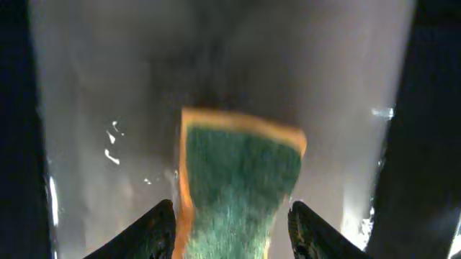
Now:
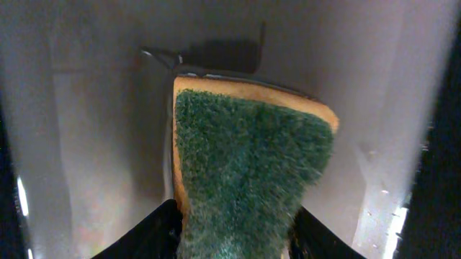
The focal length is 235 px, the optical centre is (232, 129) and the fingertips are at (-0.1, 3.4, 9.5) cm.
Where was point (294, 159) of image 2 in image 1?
[273, 176]
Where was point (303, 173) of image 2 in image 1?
[279, 186]
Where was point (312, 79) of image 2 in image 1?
[288, 107]
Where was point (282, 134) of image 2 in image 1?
[263, 157]
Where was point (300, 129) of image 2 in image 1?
[277, 153]
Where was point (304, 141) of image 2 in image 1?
[279, 162]
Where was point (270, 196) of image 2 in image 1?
[255, 204]
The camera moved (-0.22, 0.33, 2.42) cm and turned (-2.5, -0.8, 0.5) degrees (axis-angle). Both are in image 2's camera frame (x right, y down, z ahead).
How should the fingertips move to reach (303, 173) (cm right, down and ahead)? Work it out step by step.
In image 1: (279, 186)
Lens distortion: small
Corrected for the turn = (279, 186) rotated by (2.5, 0.8, -0.5) degrees = (282, 175)
Shift in x = 282 − 303 = -21 px
Pixels from centre = 282 − 232 = 50 px
Depth = (focal length × move right − pixels from centre × move ahead) ÷ shift = (235 × (-0.22) − 50 × 2.42) ÷ (-21) = (-51.7 − 121) ÷ (-21) = -172.7 ÷ (-21) = 8.2 cm
Right of the camera = (x − centre x) × depth ÷ focal length = (303 − 232) × 8.2 ÷ 235 = 2.5 cm
Down from the camera = (y − centre y) × depth ÷ focal length = (173 − 129) × 8.2 ÷ 235 = 1.5 cm
Offset = (right, down, depth) − fingertips = (2.5, 1.5, 8.2) − (-0.1, 3.4, 9.5) = (2.6, -1.9, -1.3) cm
Would the fingertips close on that exact spot? no
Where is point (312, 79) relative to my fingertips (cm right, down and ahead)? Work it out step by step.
In image 1: (288, 107)
Lens distortion: small
Corrected for the turn = (288, 107) rotated by (2.5, 0.8, -0.5) degrees = (292, 96)
Shift in x = 292 − 312 = -20 px
Pixels from centre = 292 − 232 = 60 px
Depth = (focal length × move right − pixels from centre × move ahead) ÷ shift = (235 × (-0.22) − 60 × 2.42) ÷ (-20) = (-51.7 − 145.2) ÷ (-20) = -196.9 ÷ (-20) = 9.8 cm
Right of the camera = (x − centre x) × depth ÷ focal length = (312 − 232) × 9.8 ÷ 235 = 3.3 cm
Down from the camera = (y − centre y) × depth ÷ focal length = (79 − 129) × 9.8 ÷ 235 = -2.1 cm
Offset = (right, down, depth) − fingertips = (3.3, -2.1, 9.8) − (-0.1, 3.4, 9.5) = (3.4, -5.5, 0.3) cm
Would the fingertips close on that exact spot? no
